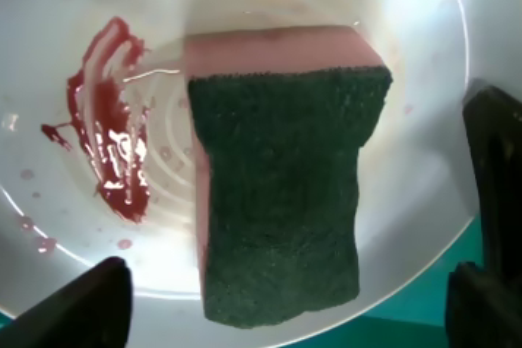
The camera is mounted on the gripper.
Say how far the tool tip is from the turquoise tray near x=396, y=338.
A: 9 centimeters
B: 16 centimeters

B: 16 centimeters

in the cam frame, jaws up or down toward the sponge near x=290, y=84
A: up
B: down

A: up

How much more must the gripper move forward for its fingers to be level with the sponge?
A: 3 centimeters
B: 4 centimeters
C: 2 centimeters
D: 6 centimeters

B: 4 centimeters

